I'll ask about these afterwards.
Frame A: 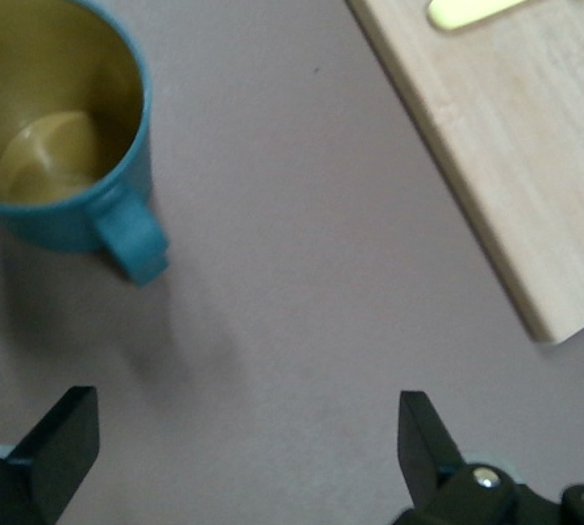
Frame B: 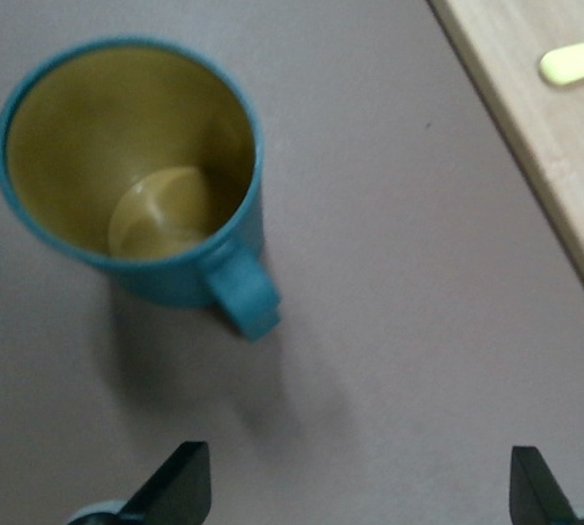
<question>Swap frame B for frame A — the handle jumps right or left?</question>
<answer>Left</answer>
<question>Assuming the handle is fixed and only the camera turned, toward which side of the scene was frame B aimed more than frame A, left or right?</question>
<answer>Left</answer>
